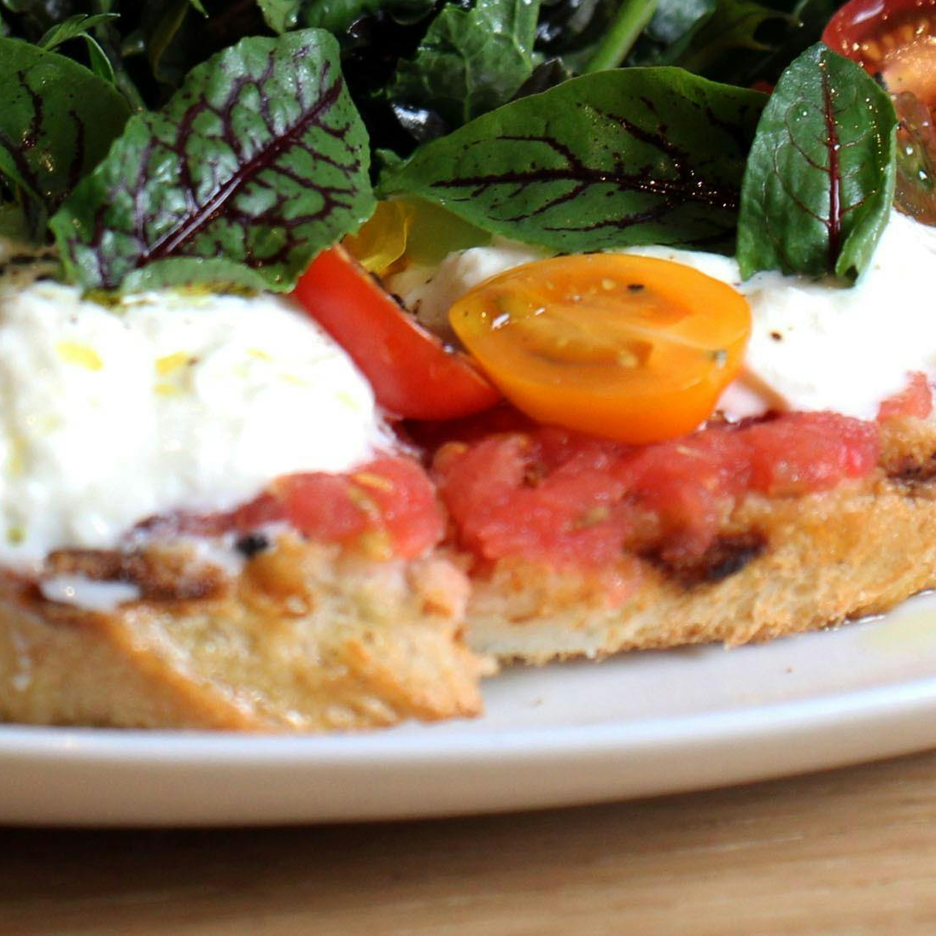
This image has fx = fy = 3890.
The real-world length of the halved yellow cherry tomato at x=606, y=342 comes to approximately 27 mm.
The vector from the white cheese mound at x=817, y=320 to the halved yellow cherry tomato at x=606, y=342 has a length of 23 mm.
